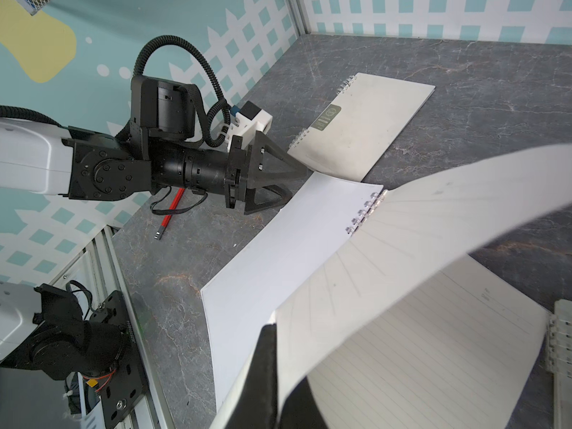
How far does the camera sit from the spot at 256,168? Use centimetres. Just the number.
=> 28.2
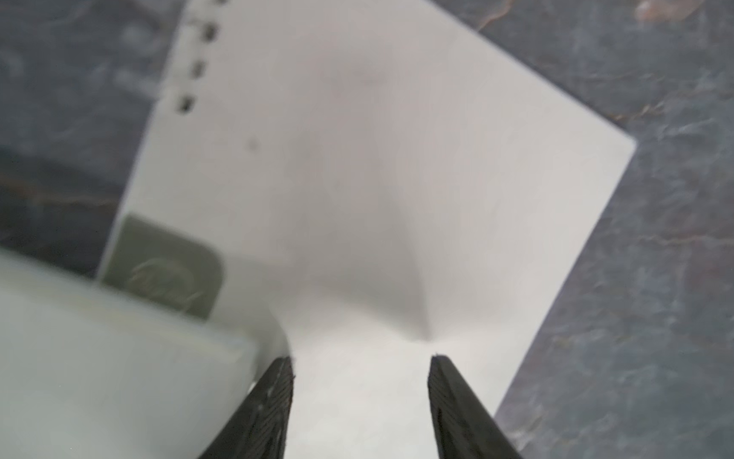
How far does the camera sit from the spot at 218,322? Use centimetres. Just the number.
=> 9.8
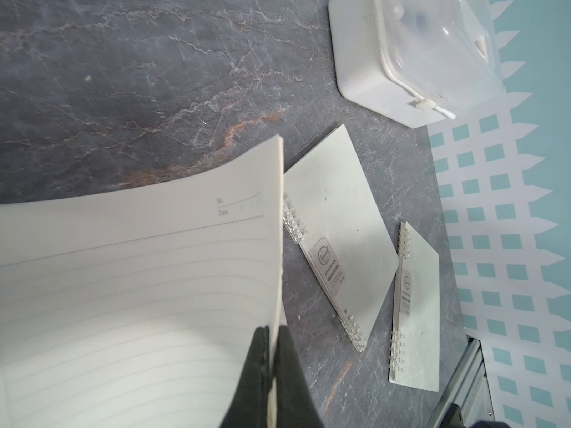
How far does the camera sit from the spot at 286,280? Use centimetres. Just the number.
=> 23.1
